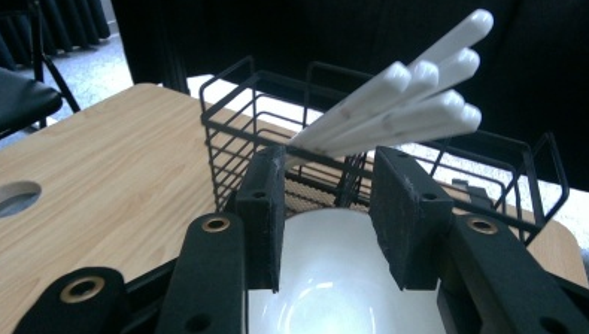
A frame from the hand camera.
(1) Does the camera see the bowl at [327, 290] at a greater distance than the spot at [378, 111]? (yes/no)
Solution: yes
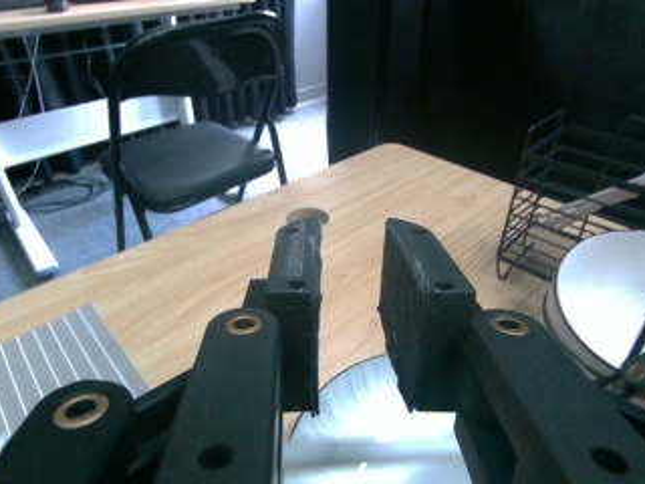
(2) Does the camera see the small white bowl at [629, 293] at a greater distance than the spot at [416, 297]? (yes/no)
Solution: yes
